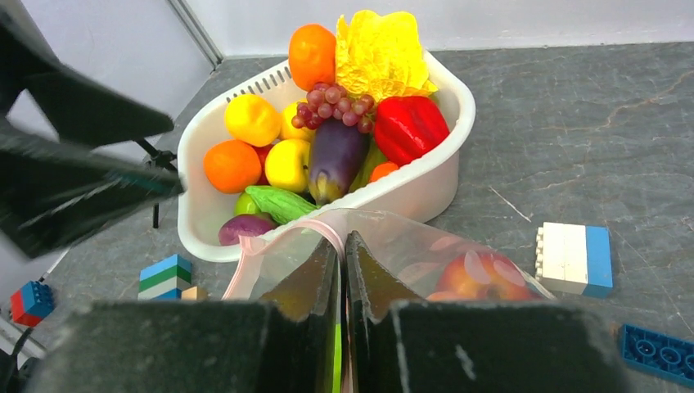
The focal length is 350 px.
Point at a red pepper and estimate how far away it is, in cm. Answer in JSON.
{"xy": [409, 126], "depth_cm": 36.2}
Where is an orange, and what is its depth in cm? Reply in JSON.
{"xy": [313, 53], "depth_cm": 43.1}
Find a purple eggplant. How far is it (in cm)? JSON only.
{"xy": [334, 155], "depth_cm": 41.1}
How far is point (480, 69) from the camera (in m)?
0.588
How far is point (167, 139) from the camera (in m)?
0.773
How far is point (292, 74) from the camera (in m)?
0.464
